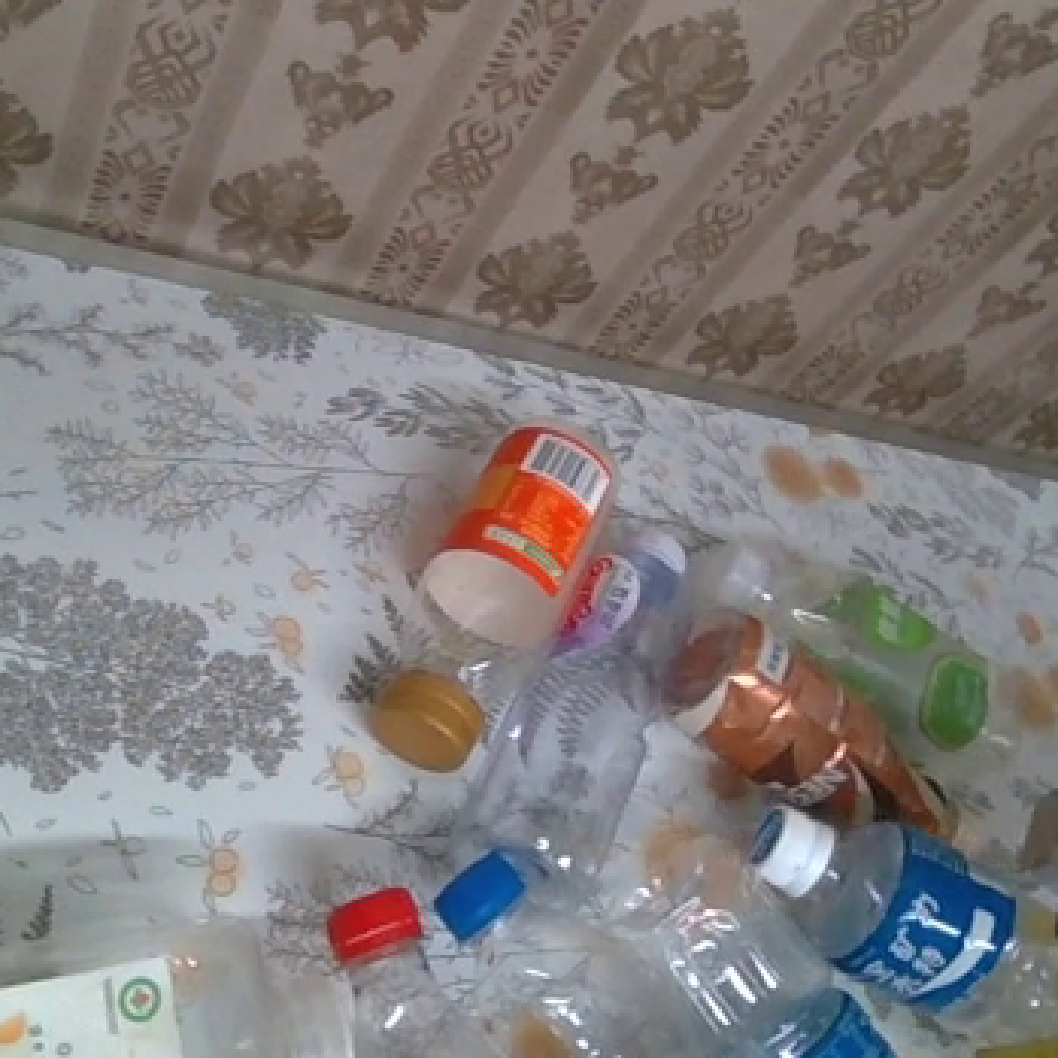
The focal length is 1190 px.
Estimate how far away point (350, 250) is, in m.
0.592
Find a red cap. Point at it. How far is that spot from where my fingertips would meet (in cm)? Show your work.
Where the fingertips would meet: pixel (475, 931), depth: about 9.4 cm
Red cap: pixel (386, 920), depth: about 37.5 cm
Forward = object depth - fingertip depth = 37.5 - 9.4 = 28.1 cm
Right of the fingertips: about -2.3 cm
Down from the fingertips: about 10.0 cm
Straight-line distance = sqrt(forward^2 + right^2 + down^2) = sqrt(28.1^2 + (-2.3)^2 + 10.0^2) = 29.9 cm
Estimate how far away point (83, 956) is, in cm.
33.0
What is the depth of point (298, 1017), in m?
0.348
